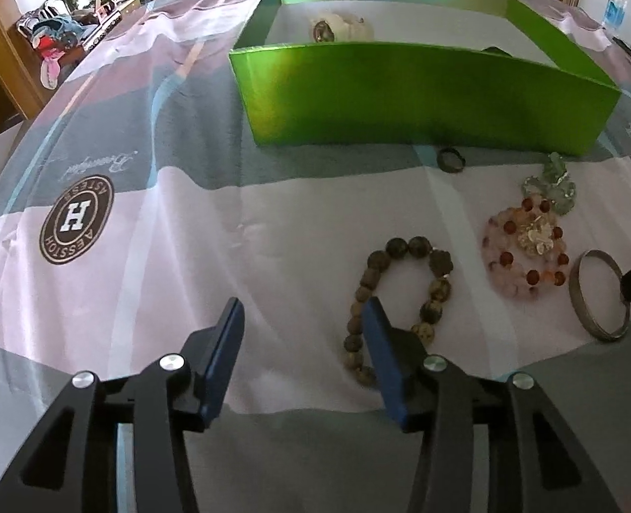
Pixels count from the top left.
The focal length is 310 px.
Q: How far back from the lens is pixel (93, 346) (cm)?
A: The depth is 13.9 centimeters.
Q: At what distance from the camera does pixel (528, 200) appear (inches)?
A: 6.0 inches or so.
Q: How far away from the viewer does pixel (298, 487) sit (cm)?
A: About 10.7 centimeters.
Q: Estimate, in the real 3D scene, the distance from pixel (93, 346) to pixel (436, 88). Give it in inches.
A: ~9.7 inches
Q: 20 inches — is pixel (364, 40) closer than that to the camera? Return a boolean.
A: true
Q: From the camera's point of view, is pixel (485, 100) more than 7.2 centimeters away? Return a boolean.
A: true
